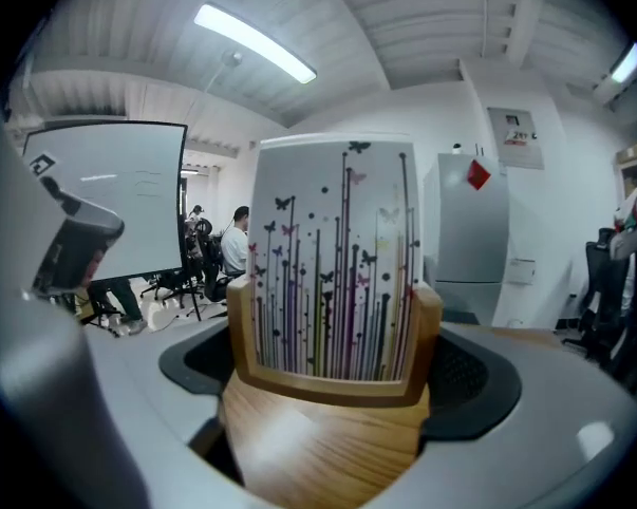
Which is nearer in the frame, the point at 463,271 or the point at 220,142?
the point at 463,271

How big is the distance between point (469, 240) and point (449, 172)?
1.490 ft

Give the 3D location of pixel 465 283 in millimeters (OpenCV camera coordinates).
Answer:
(985, 209, 831)

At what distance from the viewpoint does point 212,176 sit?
3.831m

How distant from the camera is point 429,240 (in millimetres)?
1138

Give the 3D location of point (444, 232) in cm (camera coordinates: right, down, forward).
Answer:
(79.8, -13.1, 84.2)

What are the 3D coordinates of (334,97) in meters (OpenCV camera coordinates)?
(0.193, -2.148, 1.618)

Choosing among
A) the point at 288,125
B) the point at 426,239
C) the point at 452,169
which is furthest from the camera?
the point at 288,125

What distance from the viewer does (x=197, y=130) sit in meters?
2.146

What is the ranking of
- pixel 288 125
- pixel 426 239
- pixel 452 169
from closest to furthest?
pixel 452 169 → pixel 426 239 → pixel 288 125

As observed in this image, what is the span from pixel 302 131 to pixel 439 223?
2370mm

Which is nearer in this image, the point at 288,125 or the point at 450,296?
the point at 450,296

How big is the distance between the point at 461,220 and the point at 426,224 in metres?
0.470

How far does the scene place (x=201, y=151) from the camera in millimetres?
2673

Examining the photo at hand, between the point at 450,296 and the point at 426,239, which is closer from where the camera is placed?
the point at 450,296

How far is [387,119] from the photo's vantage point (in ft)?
4.572

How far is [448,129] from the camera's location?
1053 mm

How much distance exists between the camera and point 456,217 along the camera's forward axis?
0.789m

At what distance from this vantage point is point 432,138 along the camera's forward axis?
3.854 ft

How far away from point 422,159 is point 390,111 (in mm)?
733

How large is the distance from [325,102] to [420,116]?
1.368m

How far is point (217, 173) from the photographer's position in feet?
12.751

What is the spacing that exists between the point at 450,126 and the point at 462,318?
179.5cm
